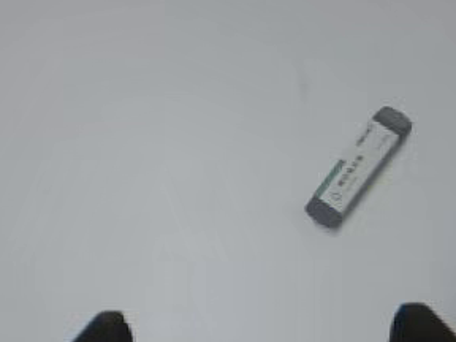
Give an estimate of the overall length of the eraser located at (387, 129). (in mm) Use a full sentence.
=> The actual length of the eraser located at (387, 129) is close to 62mm.
What's the grasp width for the eraser located at (387, 129) (mm)? Tell me briefly.
=> Measured across, the eraser located at (387, 129) comes to 17mm.
What depth does the camera see the eraser located at (387, 129) at (mm)? Use a full sentence.
=> The image puts the eraser located at (387, 129) at a depth of 349mm.
